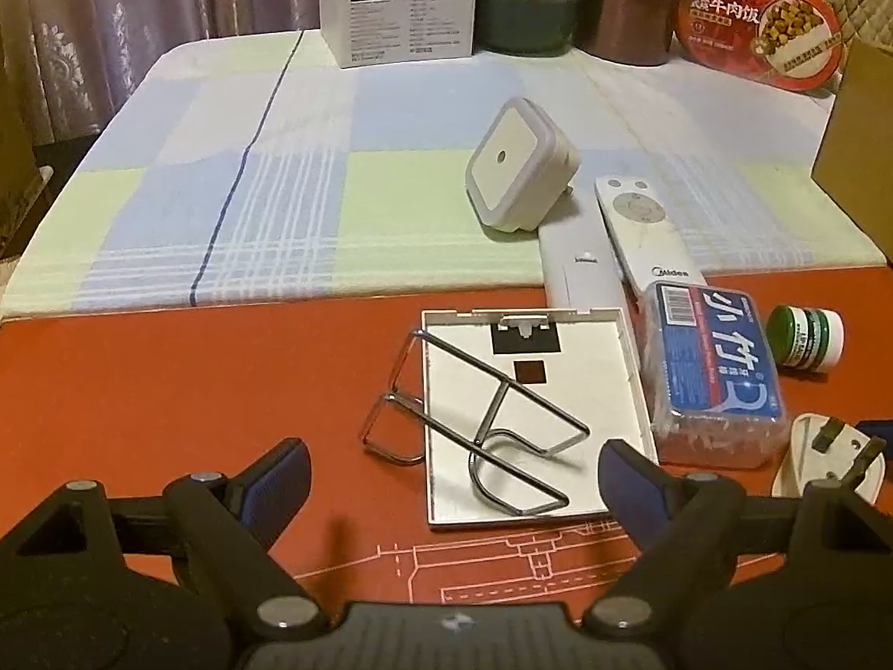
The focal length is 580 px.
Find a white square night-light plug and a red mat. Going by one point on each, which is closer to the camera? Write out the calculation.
White square night-light plug: at (520, 171), depth ≈ 29.1 cm
Red mat: at (163, 389), depth ≈ 23.1 cm
Compare the depths: 23.1 < 29.1
Closer: red mat
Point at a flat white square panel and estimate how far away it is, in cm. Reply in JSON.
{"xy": [533, 412], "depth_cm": 21.9}
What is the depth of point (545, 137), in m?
0.28
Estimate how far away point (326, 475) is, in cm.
20.6
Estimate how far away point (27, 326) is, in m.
0.25
